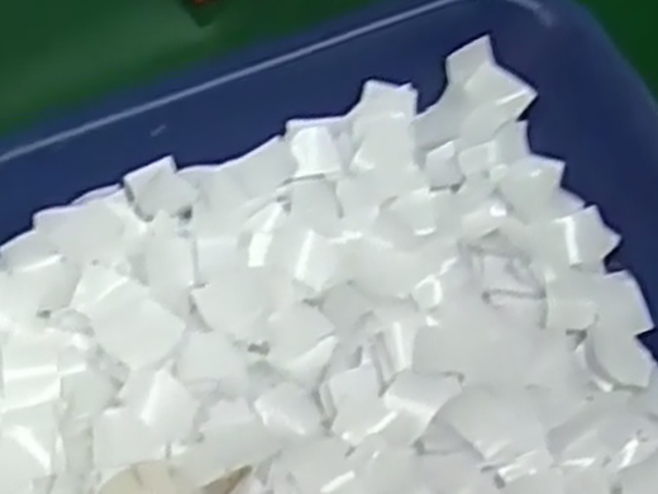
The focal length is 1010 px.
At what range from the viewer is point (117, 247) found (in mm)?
299

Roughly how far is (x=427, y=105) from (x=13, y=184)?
0.14 metres

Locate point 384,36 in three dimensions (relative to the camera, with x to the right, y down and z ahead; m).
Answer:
(0.017, -0.066, 0.318)

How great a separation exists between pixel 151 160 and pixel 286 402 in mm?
84

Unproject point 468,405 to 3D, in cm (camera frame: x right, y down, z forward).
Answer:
(3.9, 4.4, 28.4)

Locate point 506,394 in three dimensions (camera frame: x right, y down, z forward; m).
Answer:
(0.050, 0.042, 0.288)

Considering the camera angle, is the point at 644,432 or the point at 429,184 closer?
the point at 644,432

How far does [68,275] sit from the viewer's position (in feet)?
0.97

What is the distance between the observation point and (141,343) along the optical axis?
0.28 metres

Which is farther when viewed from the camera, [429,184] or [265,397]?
[429,184]

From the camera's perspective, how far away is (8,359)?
10.99 inches

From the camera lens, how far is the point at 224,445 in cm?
27.3

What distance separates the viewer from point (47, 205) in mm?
298

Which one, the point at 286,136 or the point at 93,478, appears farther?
the point at 286,136

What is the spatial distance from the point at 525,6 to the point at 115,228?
0.476 feet

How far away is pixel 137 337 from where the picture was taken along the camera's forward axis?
287 millimetres

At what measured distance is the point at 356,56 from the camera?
0.32 metres

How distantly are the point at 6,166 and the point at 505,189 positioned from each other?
0.499 ft

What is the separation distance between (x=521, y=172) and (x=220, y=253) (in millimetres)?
99

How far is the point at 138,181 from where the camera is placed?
0.30 metres

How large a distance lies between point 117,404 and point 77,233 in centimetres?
5.5
